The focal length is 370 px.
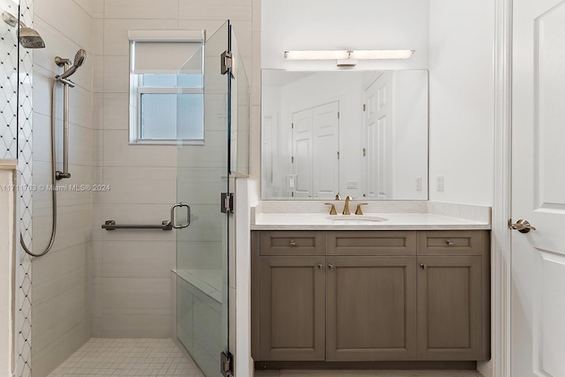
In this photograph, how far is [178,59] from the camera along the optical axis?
8.78 feet

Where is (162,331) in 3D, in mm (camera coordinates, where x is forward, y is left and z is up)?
(2647, 857, -1023)

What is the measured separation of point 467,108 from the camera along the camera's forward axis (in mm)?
2218

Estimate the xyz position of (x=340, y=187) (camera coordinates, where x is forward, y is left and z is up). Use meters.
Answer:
(2.72, -0.43, 0.01)

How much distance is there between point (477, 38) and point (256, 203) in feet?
5.37

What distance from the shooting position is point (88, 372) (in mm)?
2170

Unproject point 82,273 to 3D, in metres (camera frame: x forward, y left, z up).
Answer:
(2.53, 1.37, -0.58)

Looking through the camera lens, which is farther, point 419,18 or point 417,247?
point 419,18

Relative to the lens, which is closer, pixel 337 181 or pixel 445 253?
pixel 445 253

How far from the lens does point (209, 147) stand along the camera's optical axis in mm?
1823

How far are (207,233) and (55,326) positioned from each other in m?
1.18

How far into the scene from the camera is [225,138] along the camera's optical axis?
5.56 feet

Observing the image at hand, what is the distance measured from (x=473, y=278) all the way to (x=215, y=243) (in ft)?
4.66

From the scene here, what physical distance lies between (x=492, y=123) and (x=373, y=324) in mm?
1266

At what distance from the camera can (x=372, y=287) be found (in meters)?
2.07

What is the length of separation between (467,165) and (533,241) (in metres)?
0.61

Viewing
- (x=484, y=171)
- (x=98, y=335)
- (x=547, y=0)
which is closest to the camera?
(x=547, y=0)

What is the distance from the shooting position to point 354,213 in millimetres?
2675

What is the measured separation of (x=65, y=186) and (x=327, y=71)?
1.93 meters

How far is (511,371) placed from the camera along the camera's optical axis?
1900mm

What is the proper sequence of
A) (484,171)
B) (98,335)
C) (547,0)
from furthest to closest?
(98,335) > (484,171) > (547,0)

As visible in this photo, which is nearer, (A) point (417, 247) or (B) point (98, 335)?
(A) point (417, 247)

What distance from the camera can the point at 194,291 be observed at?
2.03 meters
